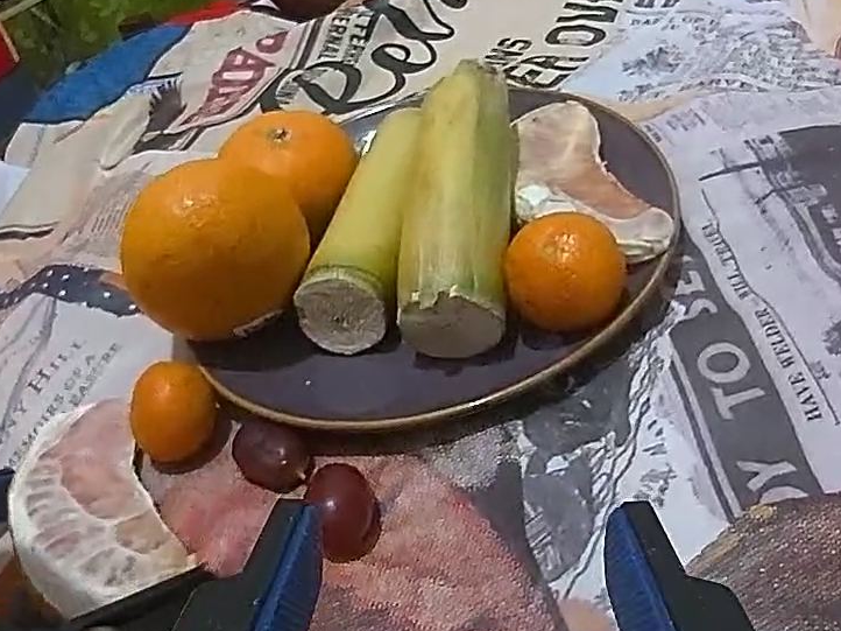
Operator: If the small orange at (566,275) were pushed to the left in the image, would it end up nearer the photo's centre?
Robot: Yes.
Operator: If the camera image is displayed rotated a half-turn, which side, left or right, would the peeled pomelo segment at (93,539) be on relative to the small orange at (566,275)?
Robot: Right.
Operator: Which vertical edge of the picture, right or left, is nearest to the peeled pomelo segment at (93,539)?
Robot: Left.
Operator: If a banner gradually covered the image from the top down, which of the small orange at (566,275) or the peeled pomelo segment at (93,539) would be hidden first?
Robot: The small orange.
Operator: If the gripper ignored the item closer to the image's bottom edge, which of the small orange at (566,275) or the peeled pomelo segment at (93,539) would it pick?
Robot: The small orange.
